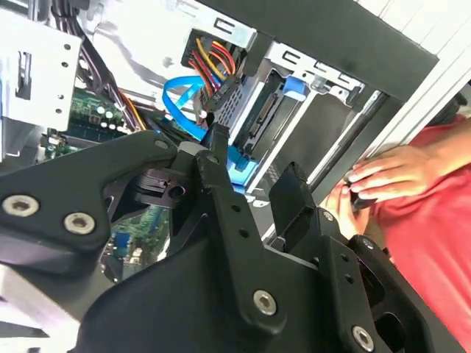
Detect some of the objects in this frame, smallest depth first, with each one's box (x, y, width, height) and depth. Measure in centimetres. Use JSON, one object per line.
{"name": "black cable bundle", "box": [52, 0, 87, 131], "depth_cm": 21.5}
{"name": "green circuit board", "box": [44, 90, 125, 192], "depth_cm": 48.5}

